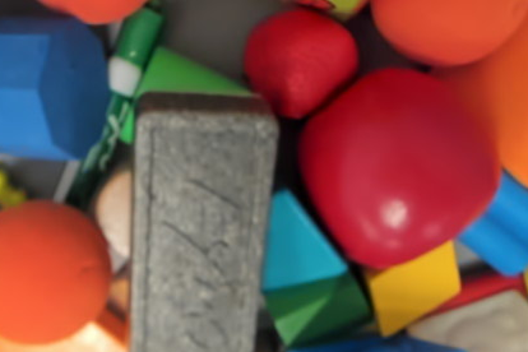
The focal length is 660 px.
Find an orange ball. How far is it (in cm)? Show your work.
Position in the image: (37, 273)
Endpoints: (20, 205), (54, 339)
Size in the image = √((54 − 20)² + (339 − 205)²) = 138 px
True size ≈ 5.3 cm
Depth = focal length × true size ÷ size in the image = 660 × 5.3 ÷ 138 = 25.3 cm
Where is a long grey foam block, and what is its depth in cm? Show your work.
Position in the image: (204, 148)
Endpoints: (133, 250), (262, 256)
Size in the image = √((262 − 133)² + (256 − 250)²) = 129 px
True size ≈ 4.8 cm
Depth = focal length × true size ÷ size in the image = 660 × 4.8 ÷ 129 = 24.6 cm
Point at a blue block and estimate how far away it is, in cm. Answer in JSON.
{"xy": [14, 87], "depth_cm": 23.0}
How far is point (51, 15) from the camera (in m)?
0.270
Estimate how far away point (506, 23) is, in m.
0.247
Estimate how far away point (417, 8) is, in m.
0.244
